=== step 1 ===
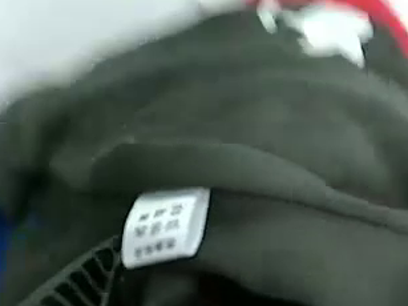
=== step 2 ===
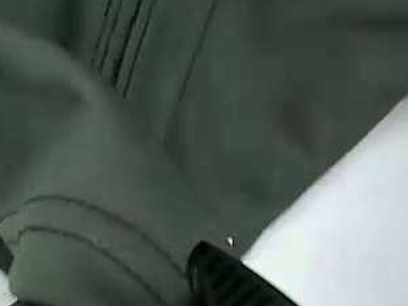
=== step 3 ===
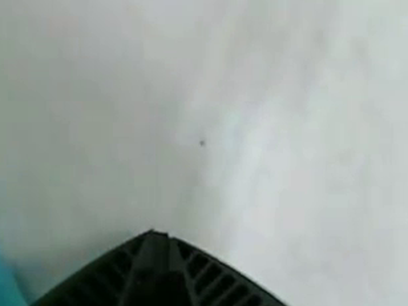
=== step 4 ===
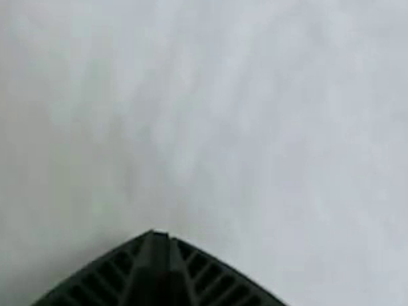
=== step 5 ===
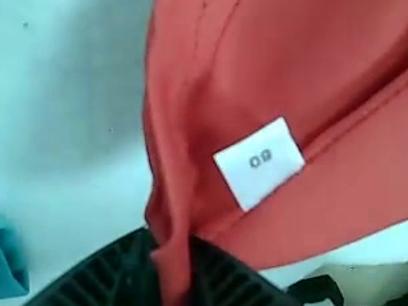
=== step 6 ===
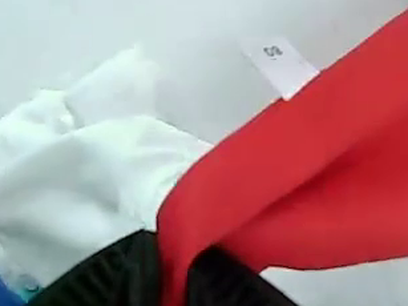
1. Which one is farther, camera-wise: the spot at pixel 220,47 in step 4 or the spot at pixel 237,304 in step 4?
The spot at pixel 220,47 in step 4
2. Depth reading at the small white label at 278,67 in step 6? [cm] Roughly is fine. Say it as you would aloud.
Thirty centimetres
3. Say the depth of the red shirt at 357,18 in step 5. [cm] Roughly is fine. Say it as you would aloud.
Fourteen centimetres
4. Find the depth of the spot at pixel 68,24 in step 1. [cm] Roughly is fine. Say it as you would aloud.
Thirty-six centimetres
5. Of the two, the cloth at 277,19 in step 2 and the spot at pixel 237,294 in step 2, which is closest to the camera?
The spot at pixel 237,294 in step 2
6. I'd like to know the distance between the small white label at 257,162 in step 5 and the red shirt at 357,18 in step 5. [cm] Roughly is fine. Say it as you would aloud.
Four centimetres
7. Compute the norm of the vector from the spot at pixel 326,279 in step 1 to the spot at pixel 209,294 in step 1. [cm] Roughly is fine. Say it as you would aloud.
Two centimetres
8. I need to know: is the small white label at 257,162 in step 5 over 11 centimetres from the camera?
Yes
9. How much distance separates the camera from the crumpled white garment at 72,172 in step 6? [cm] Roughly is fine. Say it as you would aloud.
Thirty-one centimetres
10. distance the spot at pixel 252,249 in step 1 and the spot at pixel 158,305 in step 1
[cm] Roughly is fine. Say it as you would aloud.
Two centimetres
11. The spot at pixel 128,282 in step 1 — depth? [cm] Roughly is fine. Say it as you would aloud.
Twelve centimetres
